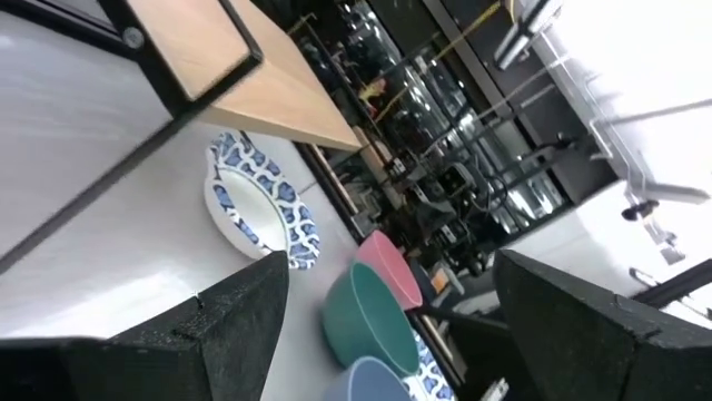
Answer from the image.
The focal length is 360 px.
Q1. Say the depth of point (411, 54). [meters] Number only.
A1. 3.63

Q2. How much distance separates the camera from point (643, 154)? [meters] Number only.
A2. 3.54

Q3. Please determine how far apart point (411, 54) and point (643, 154) are. [meters] Number only.
A3. 2.52

Q4. How far away from the viewer does point (610, 22) sit? [meters] Number only.
A4. 2.99

Q5. Distance of point (378, 146) relative to point (631, 22)? [meters] Number only.
A5. 2.42

Q6. As seen in the photo, which lies farther from the camera: point (378, 146) or point (442, 95)?
A6. point (442, 95)

Q7. What's the depth to point (631, 22)? [meters] Number only.
A7. 2.84

